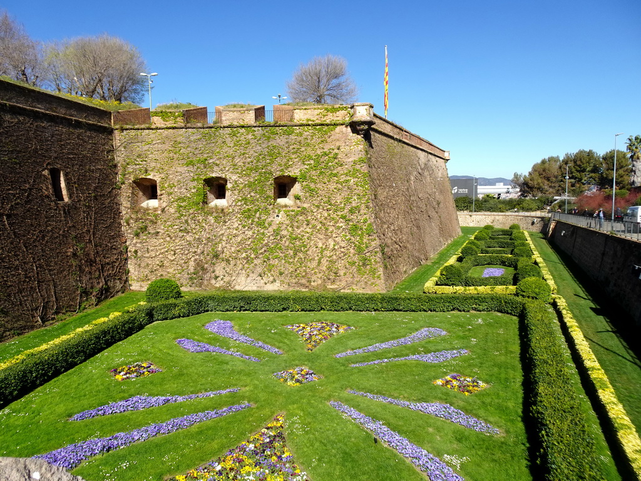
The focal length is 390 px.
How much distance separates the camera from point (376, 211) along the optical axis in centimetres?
1655

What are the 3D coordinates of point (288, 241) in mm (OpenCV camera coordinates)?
(-1335, 39, 16312)

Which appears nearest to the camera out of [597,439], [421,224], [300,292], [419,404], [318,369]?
[597,439]

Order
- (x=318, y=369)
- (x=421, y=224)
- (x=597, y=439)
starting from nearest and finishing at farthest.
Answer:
(x=597, y=439) → (x=318, y=369) → (x=421, y=224)

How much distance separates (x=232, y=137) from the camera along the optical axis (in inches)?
663

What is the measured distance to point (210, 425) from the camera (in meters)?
7.48

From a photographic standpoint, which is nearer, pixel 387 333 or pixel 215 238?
pixel 387 333

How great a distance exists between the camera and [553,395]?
279 inches

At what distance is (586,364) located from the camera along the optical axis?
8.78 m

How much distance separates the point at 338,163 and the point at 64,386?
39.1 ft

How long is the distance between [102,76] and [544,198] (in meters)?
56.3

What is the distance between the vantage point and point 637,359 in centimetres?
960

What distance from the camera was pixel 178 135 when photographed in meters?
16.9

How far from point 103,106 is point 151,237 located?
607cm

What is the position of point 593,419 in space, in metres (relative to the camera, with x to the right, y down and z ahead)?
(4.97, 3.27, 7.18)

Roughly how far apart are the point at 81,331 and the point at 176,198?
23.2 ft

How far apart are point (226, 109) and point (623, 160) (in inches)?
2225

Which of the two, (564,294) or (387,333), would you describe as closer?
(387,333)

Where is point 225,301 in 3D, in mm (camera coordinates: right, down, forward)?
(-3552, 2286, 14750)

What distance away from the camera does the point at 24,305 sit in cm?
1220

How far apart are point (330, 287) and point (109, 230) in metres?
9.20

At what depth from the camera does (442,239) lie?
93.1 ft
